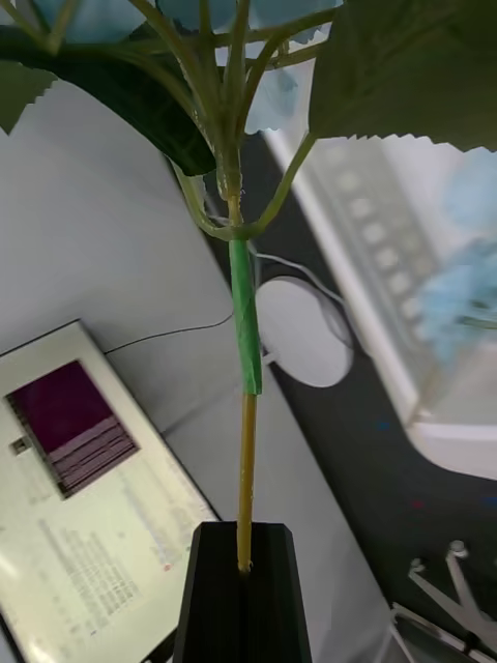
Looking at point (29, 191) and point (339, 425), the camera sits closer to point (29, 191).
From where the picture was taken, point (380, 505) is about 2.08 metres away.
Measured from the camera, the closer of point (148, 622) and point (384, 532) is point (148, 622).
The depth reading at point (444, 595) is 1.89 metres.
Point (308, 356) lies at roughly 1.89 metres from the camera.
